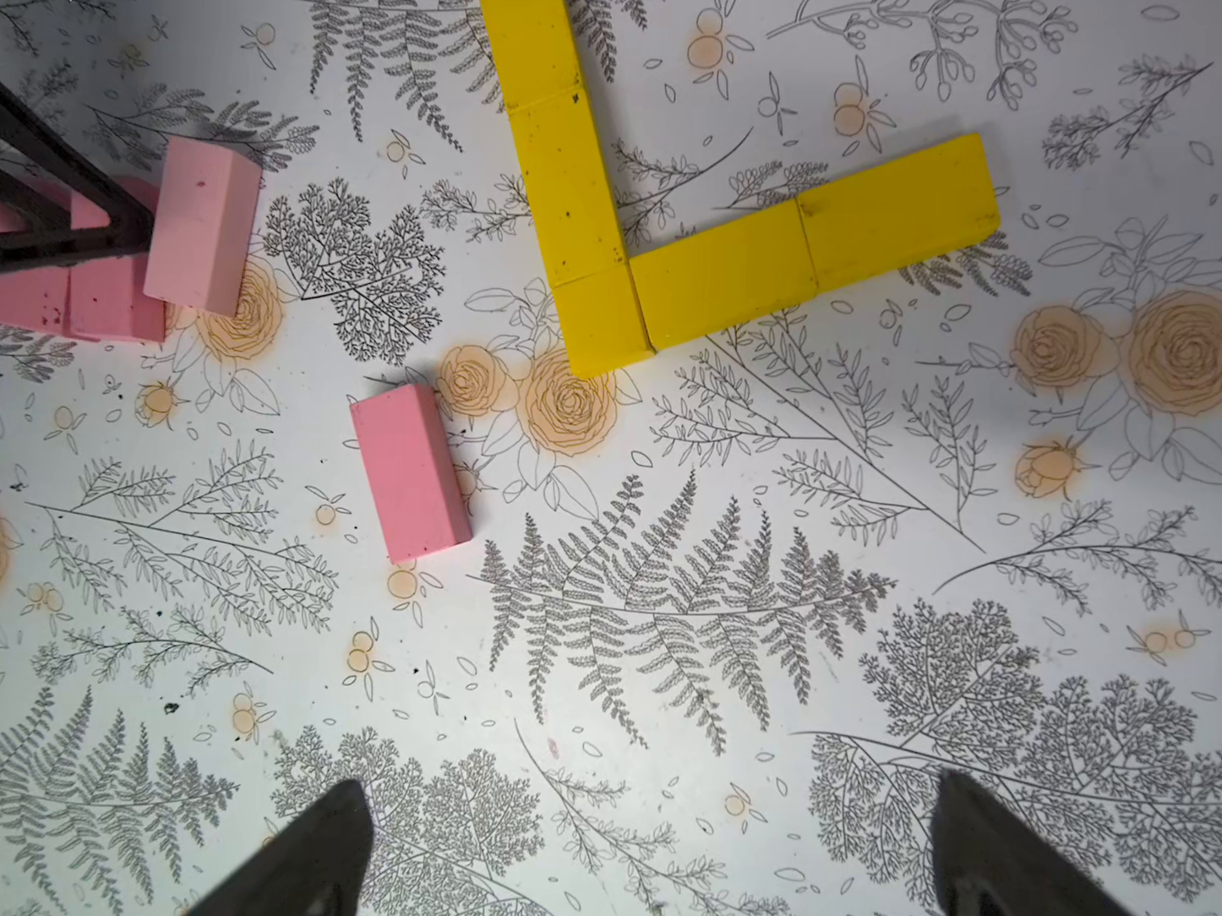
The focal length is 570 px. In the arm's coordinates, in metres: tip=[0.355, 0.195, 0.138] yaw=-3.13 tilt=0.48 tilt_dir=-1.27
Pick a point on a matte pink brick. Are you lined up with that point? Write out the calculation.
Matte pink brick: at (111, 309)
Spot straight below the gripper: (696, 622)
Offset right in the image ≈ -0.242 m
Offset up in the image ≈ 0.115 m
Image right, in the arm's axes = (cos(yaw), sin(yaw)) = (cos(-3.13), sin(-3.13)) = (-1.000, -0.012)
Image up, in the arm's axes = (-sin(yaw), cos(yaw)) = (0.012, -1.000)
Move = offset right × image right + offset up × image up = -0.242 × (-1.000, -0.012) + 0.115 × (0.012, -1.000) = (0.243, -0.112) m
Goal = tip + move = (0.355, 0.195) + (0.243, -0.112) = (0.598, 0.083) m
Distance to move = √(0.243² + (-0.112)²) = 0.268 m
Lined up (within 0.02 m)? 0.268 ≥ 0.02, so no
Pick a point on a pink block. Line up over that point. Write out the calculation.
Pink block: at (398, 422)
Spot straight below the gripper: (696, 622)
Offset right in the image ≈ -0.114 m
Offset up in the image ≈ 0.071 m
Image right, in the arm's axes = (cos(yaw), sin(yaw)) = (cos(-3.13), sin(-3.13)) = (-1.000, -0.012)
Image up, in the arm's axes = (-sin(yaw), cos(yaw)) = (0.012, -1.000)
Move = offset right × image right + offset up × image up = -0.114 × (-1.000, -0.012) + 0.071 × (0.012, -1.000) = (0.115, -0.070) m
Goal = tip + move = (0.355, 0.195) + (0.115, -0.070) = (0.470, 0.125) m
Distance to move = √(0.115² + (-0.070)²) = 0.135 m
Already lined up (within 0.02 m)? 0.135 ≥ 0.02, so no
